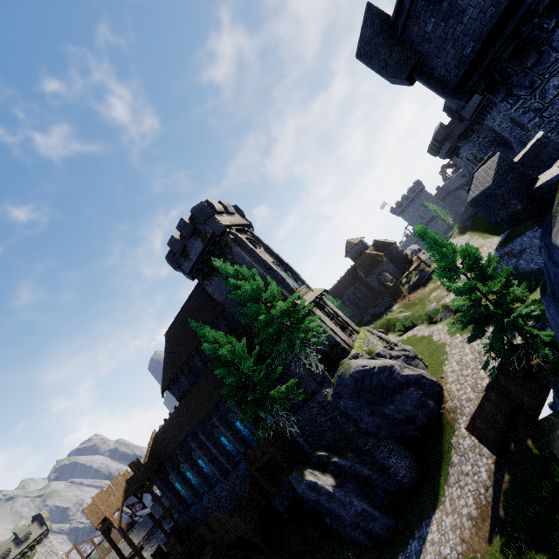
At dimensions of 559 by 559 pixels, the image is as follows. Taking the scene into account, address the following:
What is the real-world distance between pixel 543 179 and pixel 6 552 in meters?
73.4

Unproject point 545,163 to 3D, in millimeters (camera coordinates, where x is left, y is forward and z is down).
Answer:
(-11047, 11609, -4807)

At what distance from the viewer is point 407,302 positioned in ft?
165

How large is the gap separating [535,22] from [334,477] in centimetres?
2379

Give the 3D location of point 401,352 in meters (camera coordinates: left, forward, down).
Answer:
(-10.30, 23.62, 6.16)

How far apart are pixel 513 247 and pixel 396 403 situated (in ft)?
95.6

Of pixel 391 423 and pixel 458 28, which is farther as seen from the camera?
pixel 391 423

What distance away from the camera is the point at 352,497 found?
18.3 metres

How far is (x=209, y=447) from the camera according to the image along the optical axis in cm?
2944

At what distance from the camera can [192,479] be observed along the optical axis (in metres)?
31.6

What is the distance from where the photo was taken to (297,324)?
2061 centimetres

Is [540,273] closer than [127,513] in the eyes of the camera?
Yes

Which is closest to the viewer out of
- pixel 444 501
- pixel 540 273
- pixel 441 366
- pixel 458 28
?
pixel 458 28

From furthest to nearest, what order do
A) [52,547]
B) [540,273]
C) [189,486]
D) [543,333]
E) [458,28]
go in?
[52,547] → [189,486] → [540,273] → [543,333] → [458,28]

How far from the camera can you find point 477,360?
769 inches

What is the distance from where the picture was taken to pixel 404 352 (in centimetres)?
2361

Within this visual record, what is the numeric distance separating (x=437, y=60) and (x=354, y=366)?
16730 mm

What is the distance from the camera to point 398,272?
190 ft

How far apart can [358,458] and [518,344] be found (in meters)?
13.0

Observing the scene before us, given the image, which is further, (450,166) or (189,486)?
(450,166)

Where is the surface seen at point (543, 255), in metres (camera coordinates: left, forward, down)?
(-8.72, 9.23, -0.79)

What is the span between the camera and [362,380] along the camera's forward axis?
18984 millimetres

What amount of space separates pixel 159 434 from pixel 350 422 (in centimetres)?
2596
